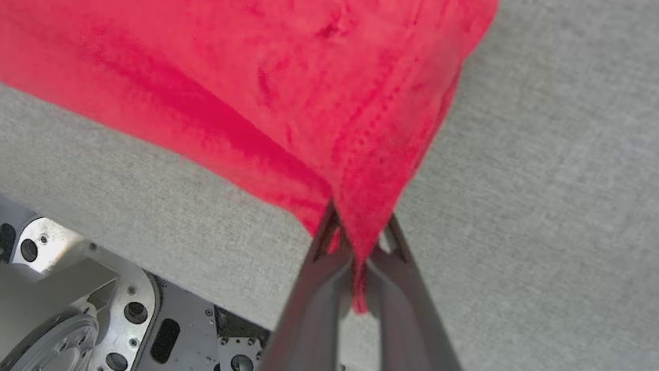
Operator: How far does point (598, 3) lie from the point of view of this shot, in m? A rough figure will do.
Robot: approx. 0.11 m
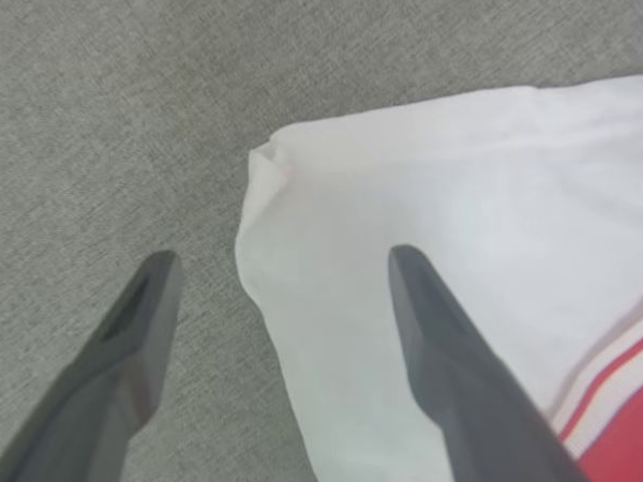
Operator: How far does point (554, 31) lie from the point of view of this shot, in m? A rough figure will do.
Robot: approx. 0.16 m
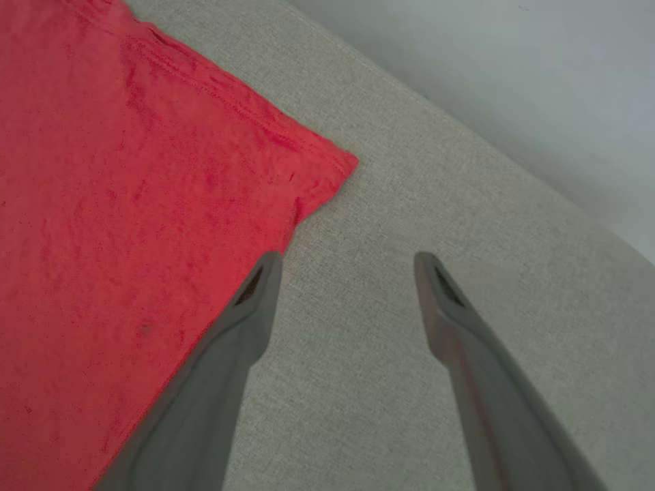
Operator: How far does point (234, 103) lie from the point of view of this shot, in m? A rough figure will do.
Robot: approx. 0.23 m
